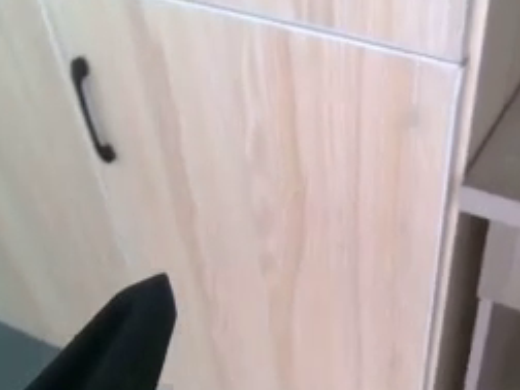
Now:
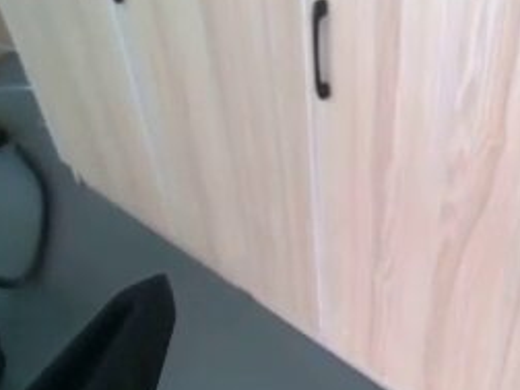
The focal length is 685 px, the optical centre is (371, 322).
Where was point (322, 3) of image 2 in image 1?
[81, 61]
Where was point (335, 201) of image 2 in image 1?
[150, 263]
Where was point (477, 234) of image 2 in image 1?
[302, 281]
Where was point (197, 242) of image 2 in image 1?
[20, 319]
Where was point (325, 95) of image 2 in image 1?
[109, 158]
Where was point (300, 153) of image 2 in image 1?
[101, 218]
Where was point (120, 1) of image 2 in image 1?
out of view
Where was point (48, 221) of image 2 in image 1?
out of view
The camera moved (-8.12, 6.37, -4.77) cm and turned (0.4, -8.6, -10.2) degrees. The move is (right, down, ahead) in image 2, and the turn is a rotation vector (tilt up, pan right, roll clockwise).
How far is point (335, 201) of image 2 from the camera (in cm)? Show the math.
Same point in image 1: (150, 263)
Lens distortion: small
Without the rotation = (150, 263) rotated by (-0.4, 8.6, 10.2) degrees = (271, 242)
Parallax in x = 271 − 335 = -64 px
Pixels from centre = 271 − 371 = -100 px
Depth = (focal length × move right − pixels from centre × move ahead) / parallax = (685 × (-8.12) − (-100) × (-4.77)) / (-64) = (-5562.2 − 477) / (-64) = -6039.2 / (-64) = 94.4 cm
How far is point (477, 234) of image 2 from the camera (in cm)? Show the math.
Same point in image 1: (302, 281)
Lens distortion: small
Without the rotation = (302, 281) rotated by (-0.4, 8.6, 10.2) degrees = (412, 283)
Parallax in x = 412 − 477 = -65 px
Pixels from centre = 412 − 371 = 41 px
Depth = (focal length × move right − pixels from centre × move ahead) / parallax = (685 × (-8.12) − 41 × (-4.77)) / (-65) = (-5562.2 − (-195.57)) / (-65) = -5366.63 / (-65) = 82.6 cm
